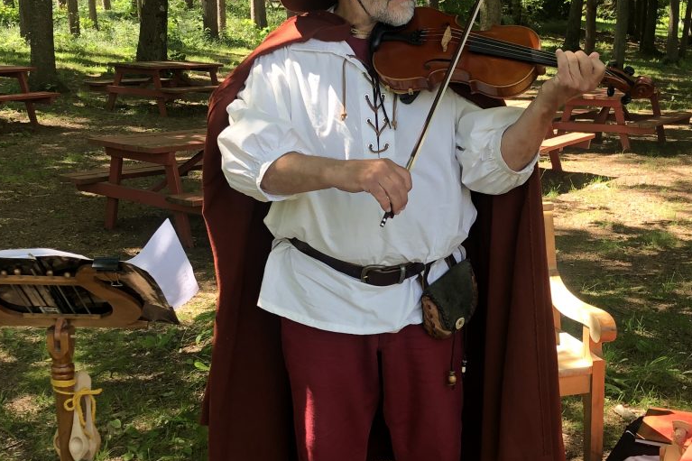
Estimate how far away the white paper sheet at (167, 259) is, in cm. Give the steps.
Endpoints: (147, 240), (197, 292)
Real size ≈ 17.6 cm
Apparent size = √((197 - 147)² + (292 - 240)²) = 72 px
Focal length ≈ 940 px
Distance = focal length · real size / apparent size = 940 · 17.6 / 72 = 229.8 cm
